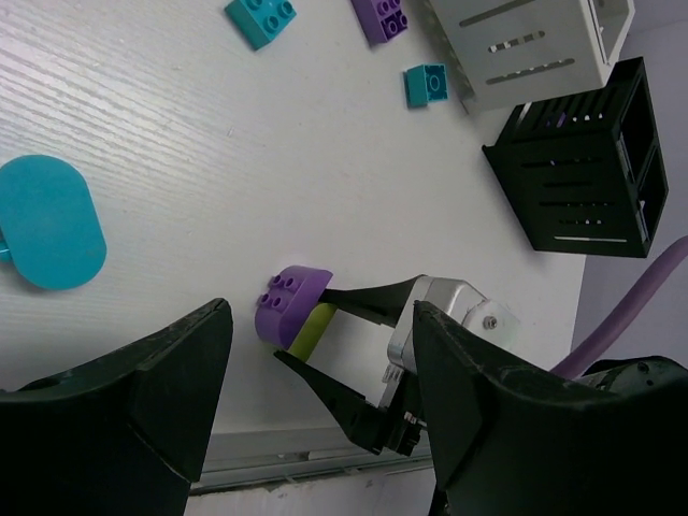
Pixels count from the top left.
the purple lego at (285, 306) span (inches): 2.4
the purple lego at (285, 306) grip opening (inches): 1.4
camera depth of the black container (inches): 16.6
